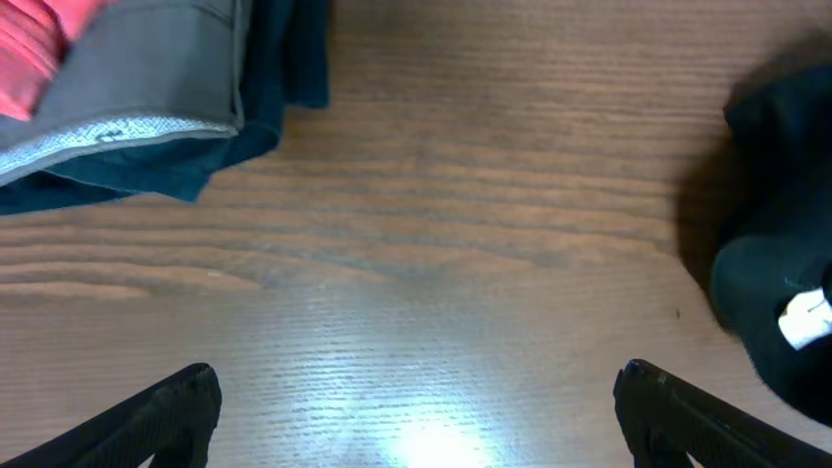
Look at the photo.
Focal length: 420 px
**Question:** How far laterally do the gripper fingers have to travel to be aligned with the navy garment located at (772, 261) (centimeters)?
**Answer:** Right by 19.8 cm

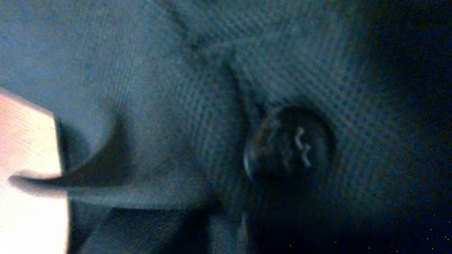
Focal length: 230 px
**Question:** How far laterally do the gripper fingers have to travel to be aligned with the navy garment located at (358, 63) (centimeters)?
**Answer:** Right by 4.7 cm

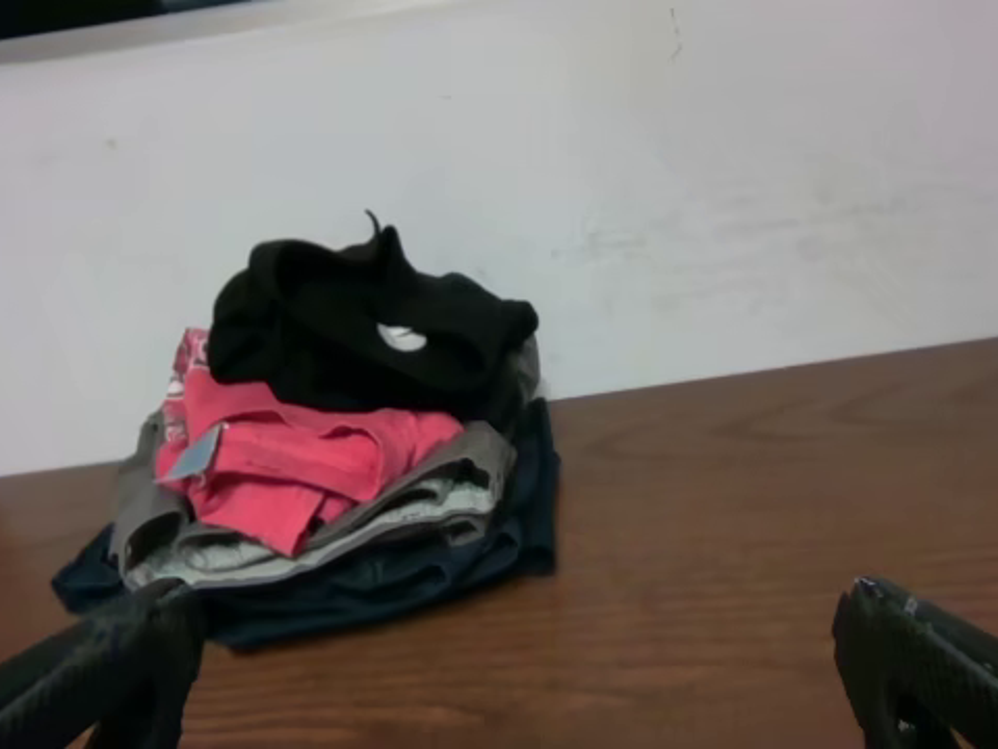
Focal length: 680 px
**Question:** How far laterally do the gripper fingers have to travel to be aligned with the navy garment located at (389, 579) (centimeters)?
**Answer:** Left by 7.4 cm

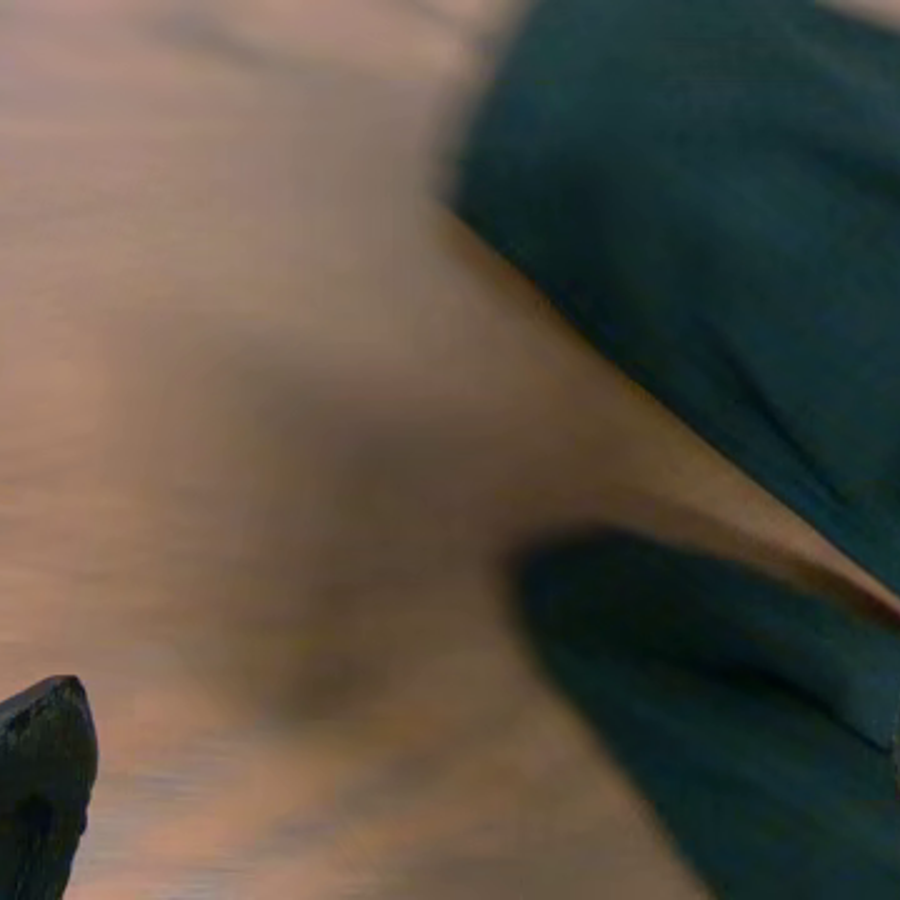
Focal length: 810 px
**Question:** How far laterally do the gripper fingers have to travel to be aligned with the navy garment located at (826, 228) (centimeters)?
**Answer:** Right by 10.3 cm

